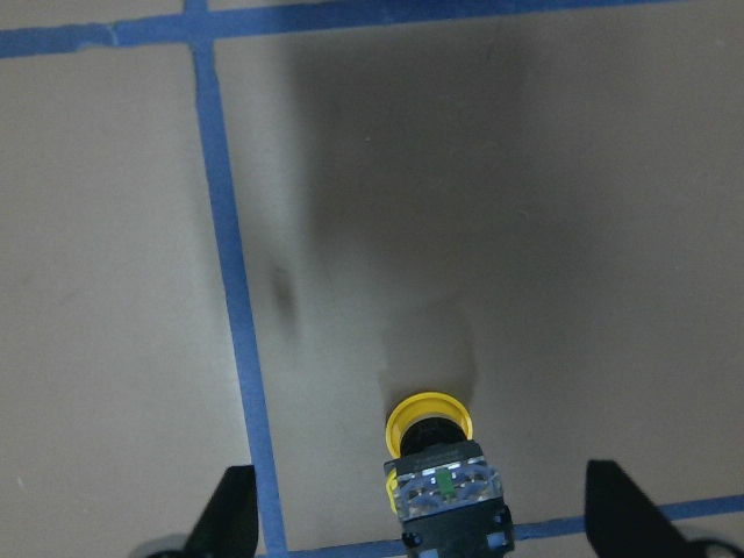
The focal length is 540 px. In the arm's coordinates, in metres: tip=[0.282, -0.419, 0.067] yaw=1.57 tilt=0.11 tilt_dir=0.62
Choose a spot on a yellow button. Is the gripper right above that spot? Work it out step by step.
Yellow button: pixel (441, 477)
Where the gripper would land: (393, 375)
Gap right in the image ≈ 0.010 m
Gap up in the image ≈ -0.013 m
Image right, in the arm's axes = (cos(yaw), sin(yaw)) = (cos(1.57), sin(1.57)) = (0.001, 1.000)
Image up, in the arm's axes = (-sin(yaw), cos(yaw)) = (-1.000, 0.001)
Move = gap right × image right + gap up × image up = 0.010 × (0.001, 1.000) + (-0.013) × (-1.000, 0.001) = (0.013, 0.010) m
Target = tip + move = (0.282, -0.419) + (0.013, 0.010) = (0.295, -0.409) m
Distance to move = √(0.013² + 0.010²) = 0.016 m
Lined up (within 0.02 m)? 0.016 < 0.02, so yes
